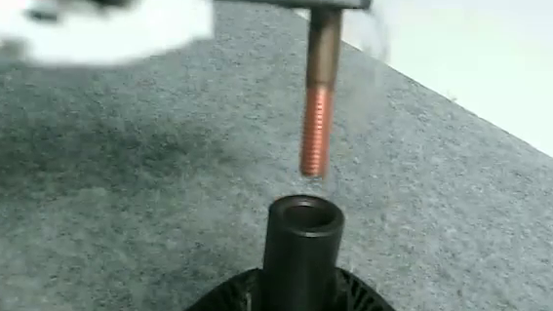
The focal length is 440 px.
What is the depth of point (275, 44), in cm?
45.5
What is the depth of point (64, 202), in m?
0.240
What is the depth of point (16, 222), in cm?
22.4
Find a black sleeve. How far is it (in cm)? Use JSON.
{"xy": [304, 255], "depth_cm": 10.8}
